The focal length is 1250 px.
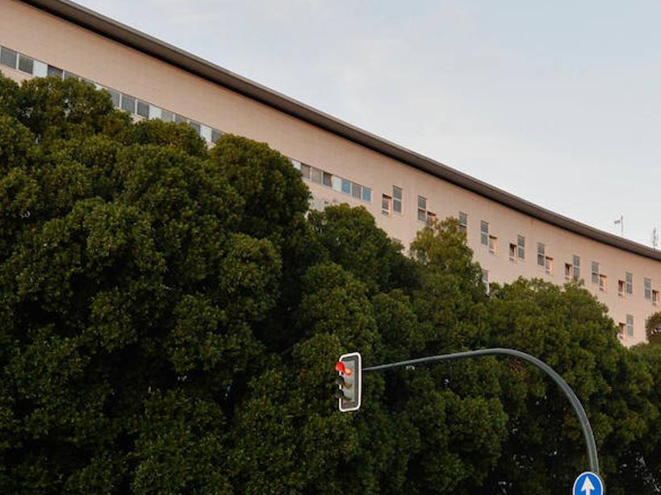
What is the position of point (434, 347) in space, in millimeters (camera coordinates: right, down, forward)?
(3421, 3304, 41091)

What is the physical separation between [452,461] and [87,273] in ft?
46.9

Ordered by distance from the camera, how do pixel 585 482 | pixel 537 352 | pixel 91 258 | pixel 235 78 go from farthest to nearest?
pixel 235 78 > pixel 537 352 > pixel 91 258 > pixel 585 482

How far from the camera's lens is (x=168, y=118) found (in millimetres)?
55389

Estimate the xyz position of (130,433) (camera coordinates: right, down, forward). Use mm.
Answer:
(-5222, 4857, 32606)

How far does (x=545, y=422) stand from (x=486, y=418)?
8582 mm

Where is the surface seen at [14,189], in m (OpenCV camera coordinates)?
(-7.90, -1.46, 31.48)

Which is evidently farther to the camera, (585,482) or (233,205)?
(233,205)

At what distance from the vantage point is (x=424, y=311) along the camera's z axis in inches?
1651

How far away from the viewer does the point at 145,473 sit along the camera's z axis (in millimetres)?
31250

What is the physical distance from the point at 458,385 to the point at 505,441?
5874 millimetres

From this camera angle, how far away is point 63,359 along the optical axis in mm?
31113

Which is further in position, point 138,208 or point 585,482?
point 138,208

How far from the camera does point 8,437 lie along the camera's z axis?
1218 inches

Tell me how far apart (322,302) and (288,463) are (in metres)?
5.10

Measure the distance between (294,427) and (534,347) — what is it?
45.0 feet

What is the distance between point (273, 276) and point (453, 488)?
41.2 feet

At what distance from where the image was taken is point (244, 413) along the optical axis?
3286cm

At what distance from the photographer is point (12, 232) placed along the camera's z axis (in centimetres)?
3181

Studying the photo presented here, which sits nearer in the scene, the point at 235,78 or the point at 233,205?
the point at 233,205

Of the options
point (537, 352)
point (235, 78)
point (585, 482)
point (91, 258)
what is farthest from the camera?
point (235, 78)

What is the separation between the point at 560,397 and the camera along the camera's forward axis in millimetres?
47528

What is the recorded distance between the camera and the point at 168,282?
1287 inches
